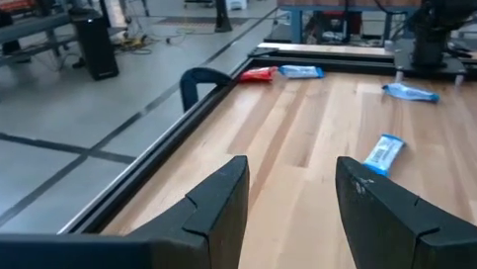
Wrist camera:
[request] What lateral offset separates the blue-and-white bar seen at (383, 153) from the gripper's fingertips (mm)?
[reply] right: 138
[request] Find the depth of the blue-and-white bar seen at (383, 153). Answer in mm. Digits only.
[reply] 408
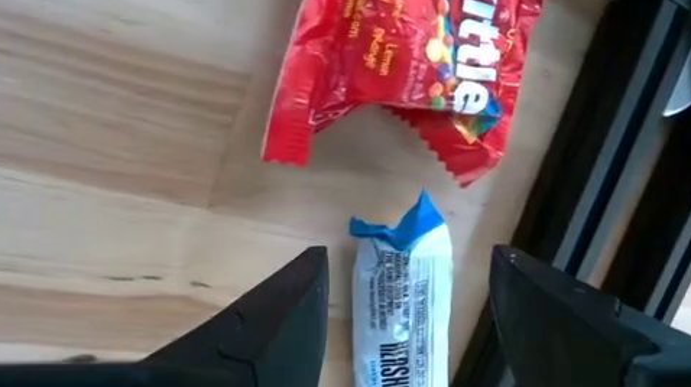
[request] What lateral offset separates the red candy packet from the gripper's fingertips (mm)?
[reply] left: 3
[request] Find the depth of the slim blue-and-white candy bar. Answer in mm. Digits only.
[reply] 137
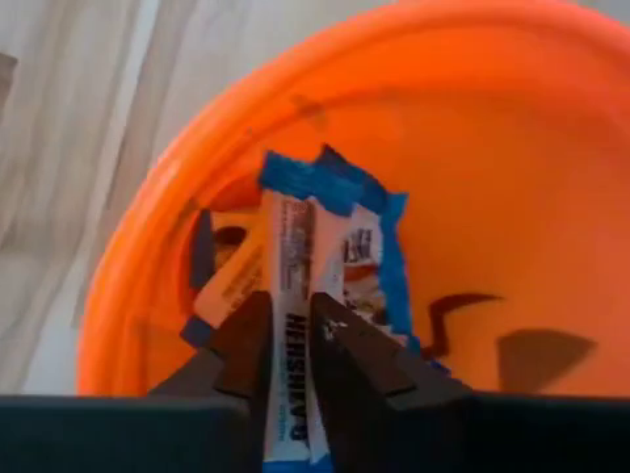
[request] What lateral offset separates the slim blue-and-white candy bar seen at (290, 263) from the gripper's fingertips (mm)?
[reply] left: 2
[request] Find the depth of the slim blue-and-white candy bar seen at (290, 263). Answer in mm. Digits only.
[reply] 95
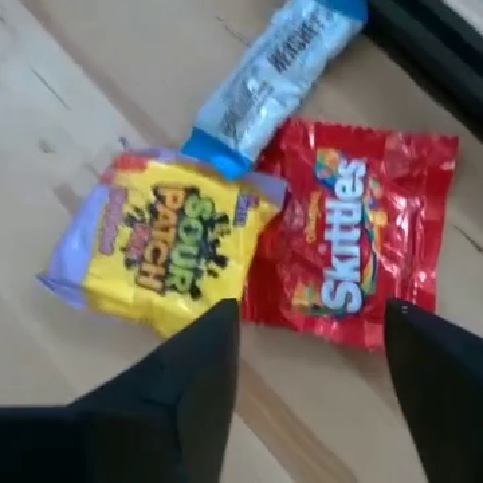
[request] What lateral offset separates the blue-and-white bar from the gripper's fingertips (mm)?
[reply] left: 11
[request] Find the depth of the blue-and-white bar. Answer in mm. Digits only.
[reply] 163
